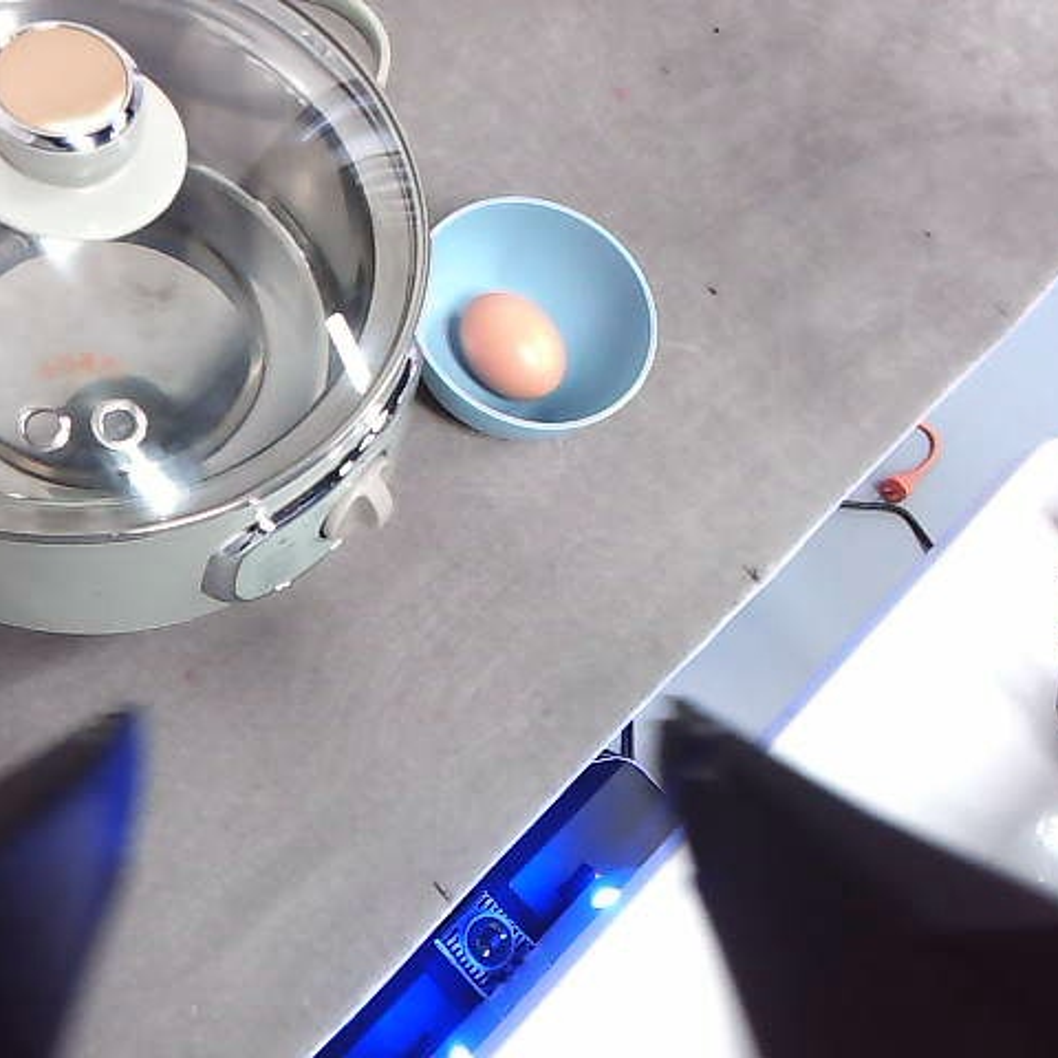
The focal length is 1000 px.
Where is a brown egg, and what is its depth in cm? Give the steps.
Location: (514, 344)
Endpoints: (513, 294), (513, 397)
Span in pixels = 397 - 294 = 103 px
Physical span ≈ 5.1 cm
Distance from the camera = focal length × physical span / span in pixels = 1000 × 5.1 / 103 = 49.5 cm
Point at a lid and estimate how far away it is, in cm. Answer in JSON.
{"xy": [232, 199], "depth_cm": 45.6}
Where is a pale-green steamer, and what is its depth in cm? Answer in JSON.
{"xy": [12, 578], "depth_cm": 33.7}
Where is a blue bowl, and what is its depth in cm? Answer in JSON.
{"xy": [616, 274], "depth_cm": 47.4}
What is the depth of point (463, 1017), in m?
0.42
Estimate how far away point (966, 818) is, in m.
0.50
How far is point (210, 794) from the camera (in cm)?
42.3
